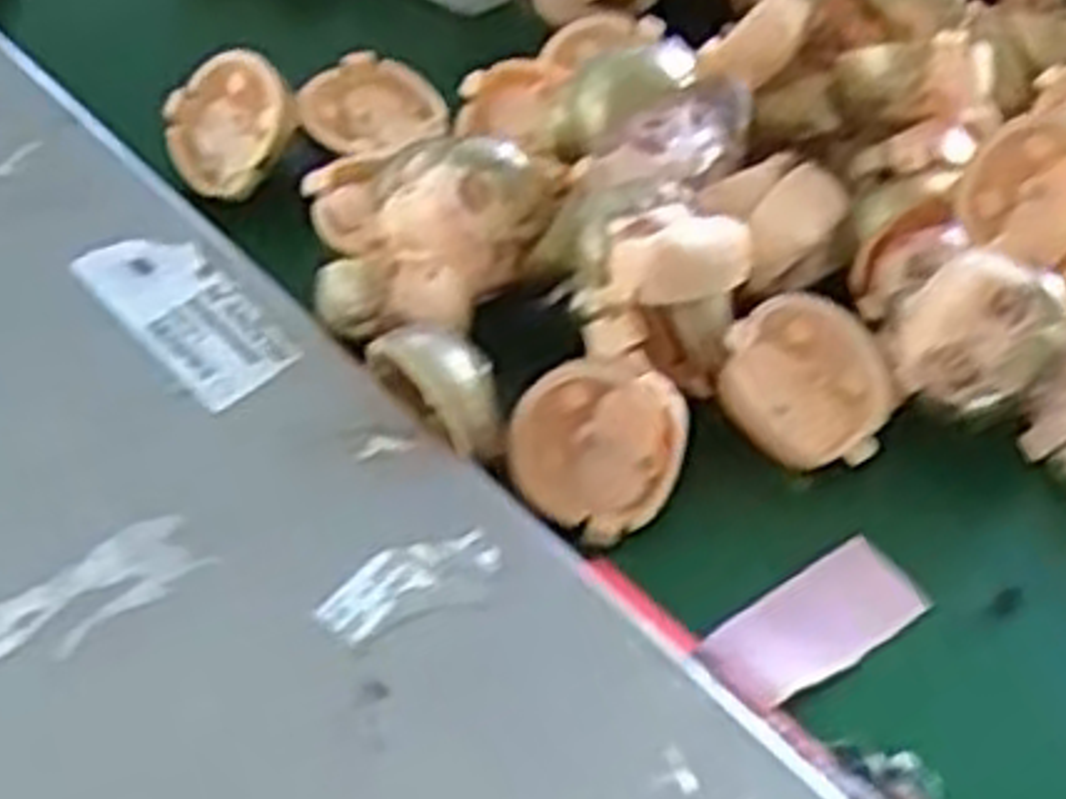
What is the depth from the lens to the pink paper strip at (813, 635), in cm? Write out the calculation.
Edges: (724, 685), (900, 569)
Real size parallel to the image plane ~ 5.6 cm
Size in pixels = sqrt((900 - 724)**2 + (685 - 569)**2) = 211 px
Focal length ~ 1520 px
Distance = focal length * real size / size in pixels = 1520 * 5.6 / 211 = 40.3 cm
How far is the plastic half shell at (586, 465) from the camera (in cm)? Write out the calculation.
Edges: (596, 359), (596, 548)
Real size parallel to the image plane ~ 5.3 cm
Size in pixels = 548 - 359 = 189 px
Distance = focal length * real size / size in pixels = 1520 * 5.3 / 189 = 42.6 cm
